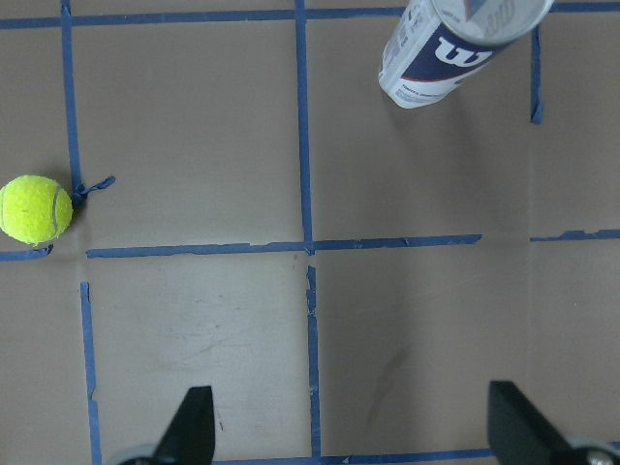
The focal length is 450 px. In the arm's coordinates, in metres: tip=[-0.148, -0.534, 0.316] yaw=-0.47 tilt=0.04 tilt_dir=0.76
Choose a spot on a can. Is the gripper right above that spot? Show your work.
Can: at (444, 41)
Where the gripper would land: (320, 267)
Error right in the picture ~ 0.075 m
Error up in the picture ~ 0.170 m
Picture right, in the arm's axes = (cos(yaw), sin(yaw)) = (cos(-0.47), sin(-0.47)) = (0.892, -0.453)
Picture up, in the arm's axes = (-sin(yaw), cos(yaw)) = (0.453, 0.892)
Move = error right * picture right + error up * picture up = 0.075 * (0.892, -0.453) + 0.170 * (0.453, 0.892) = (0.144, 0.118) m
Target = tip + move = (-0.148, -0.534) + (0.144, 0.118) = (-0.004, -0.416) m
Distance to move = sqrt(0.144**2 + 0.118**2) = 0.186 m
Lined up (within 0.02 m)? 0.186 >= 0.02, so no
